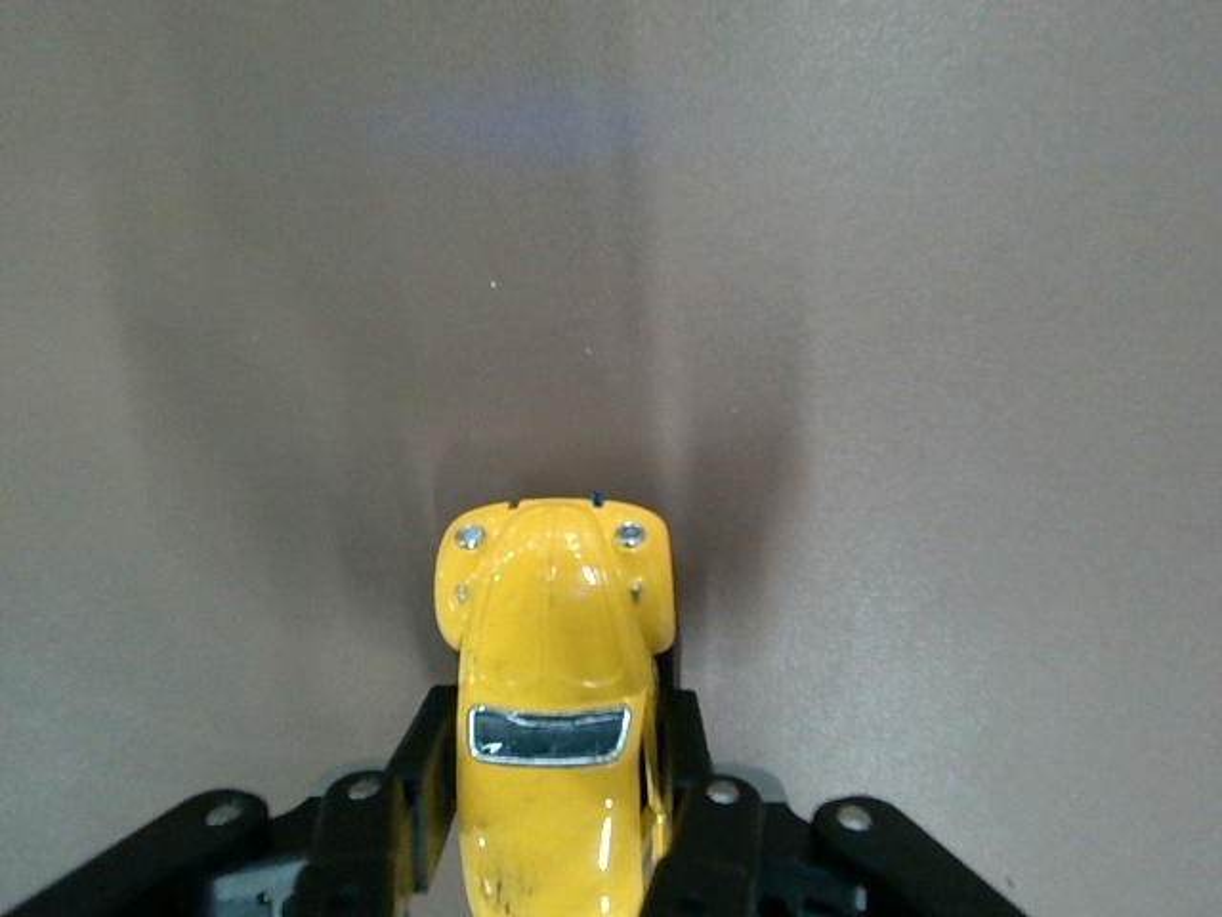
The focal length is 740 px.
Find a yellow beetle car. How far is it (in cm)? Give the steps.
Pixel: (554, 591)
Endpoints: (458, 711), (655, 705)
Size in the image = √((655 − 458)² + (711 − 705)²) = 197 px
Actual size ≈ 3.6 cm
Distance = focal length × actual size ÷ size in the image = 740 × 3.6 ÷ 197 = 13.5 cm
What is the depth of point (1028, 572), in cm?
14.7
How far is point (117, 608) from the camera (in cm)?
16.9
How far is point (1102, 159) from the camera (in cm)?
13.0
